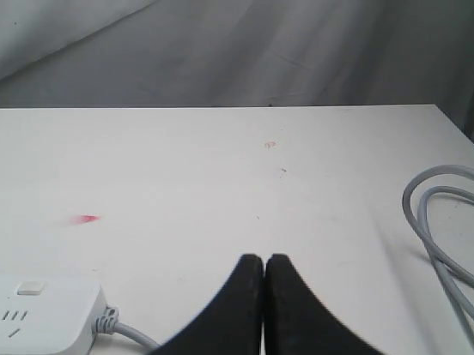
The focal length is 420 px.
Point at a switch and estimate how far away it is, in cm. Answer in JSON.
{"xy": [29, 287], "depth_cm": 31.6}
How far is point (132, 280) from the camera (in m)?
0.362
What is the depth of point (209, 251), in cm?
39.3
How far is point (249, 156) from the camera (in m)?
0.542
